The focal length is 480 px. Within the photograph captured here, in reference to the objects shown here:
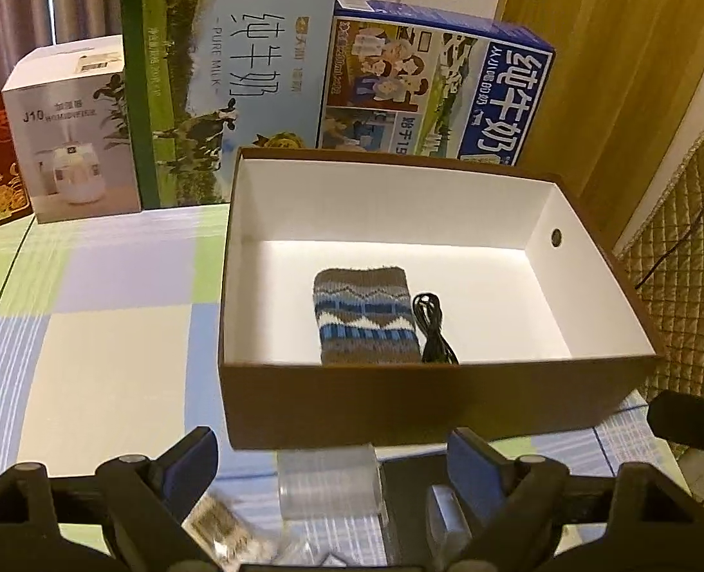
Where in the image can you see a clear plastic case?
[331,480]

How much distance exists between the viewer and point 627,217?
3.120 ft

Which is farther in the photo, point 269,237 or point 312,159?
point 269,237

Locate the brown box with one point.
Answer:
(430, 406)

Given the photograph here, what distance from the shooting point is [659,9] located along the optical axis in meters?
0.578

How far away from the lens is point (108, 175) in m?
0.471

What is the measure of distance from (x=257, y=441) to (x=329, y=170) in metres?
0.261

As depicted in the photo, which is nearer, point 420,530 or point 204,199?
point 420,530

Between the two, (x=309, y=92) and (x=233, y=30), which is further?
(x=309, y=92)

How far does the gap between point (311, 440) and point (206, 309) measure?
172mm

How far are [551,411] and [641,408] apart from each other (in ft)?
0.540

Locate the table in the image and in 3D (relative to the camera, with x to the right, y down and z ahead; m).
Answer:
(101, 329), at (-0.232, 0.037, 0.402)

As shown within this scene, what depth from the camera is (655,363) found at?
12.84 inches

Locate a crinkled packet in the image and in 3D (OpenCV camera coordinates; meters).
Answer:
(226, 531), at (-0.083, 0.162, 0.281)

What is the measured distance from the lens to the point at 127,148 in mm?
456

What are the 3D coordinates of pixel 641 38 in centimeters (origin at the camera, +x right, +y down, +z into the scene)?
(48.7, -42.3, 61.9)

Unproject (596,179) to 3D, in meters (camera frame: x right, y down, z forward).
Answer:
(0.478, -0.215, 0.839)

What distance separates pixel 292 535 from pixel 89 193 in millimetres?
417

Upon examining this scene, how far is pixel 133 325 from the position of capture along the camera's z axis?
1.351ft

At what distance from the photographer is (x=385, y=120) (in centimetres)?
55.6

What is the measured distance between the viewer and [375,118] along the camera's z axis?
55.3 cm
